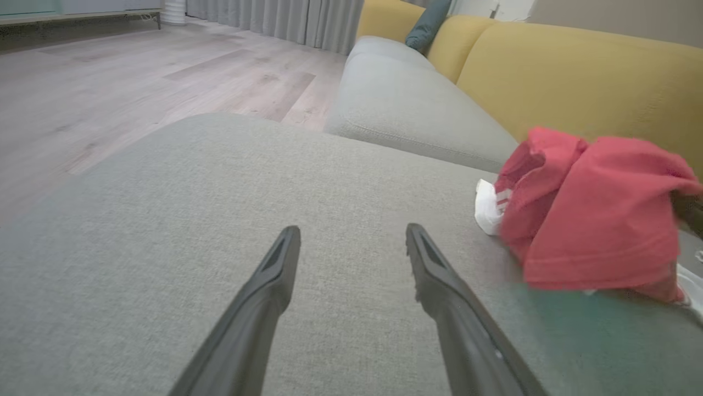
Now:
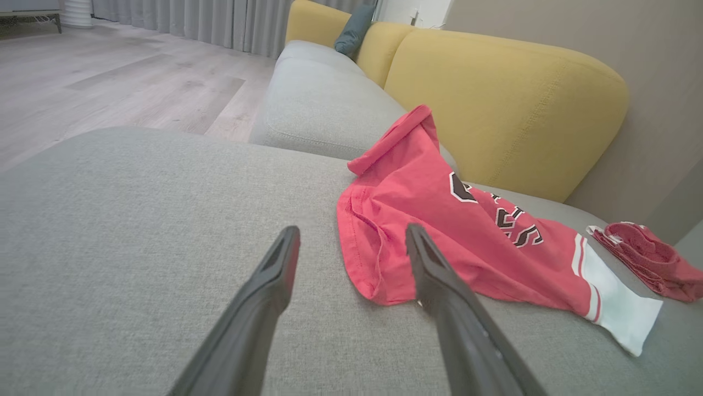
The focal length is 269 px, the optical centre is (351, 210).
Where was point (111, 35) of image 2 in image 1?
[201, 32]
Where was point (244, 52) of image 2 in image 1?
[315, 48]
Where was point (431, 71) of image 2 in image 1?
[513, 67]
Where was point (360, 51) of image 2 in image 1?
[431, 46]
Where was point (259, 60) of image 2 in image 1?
[329, 55]
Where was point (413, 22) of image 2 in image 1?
[492, 15]
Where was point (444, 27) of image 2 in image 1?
[529, 20]
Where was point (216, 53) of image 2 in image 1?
[290, 48]
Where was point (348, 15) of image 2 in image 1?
[422, 9]
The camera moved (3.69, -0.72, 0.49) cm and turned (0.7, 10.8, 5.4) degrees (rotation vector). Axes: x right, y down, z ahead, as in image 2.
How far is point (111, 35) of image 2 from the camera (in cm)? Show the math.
Same point in image 1: (201, 32)
Lens distortion: too large to triangulate
Depth ≈ 225.1 cm
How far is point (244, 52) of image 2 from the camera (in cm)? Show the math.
Same point in image 1: (315, 48)
Lens distortion: small
Without the rotation = (315, 48) rotated by (-0.7, -10.8, -5.4) degrees = (246, 51)
Disparity in x = 246 - 244 = 2 px, too small to triangulate
Depth ≈ 313.3 cm
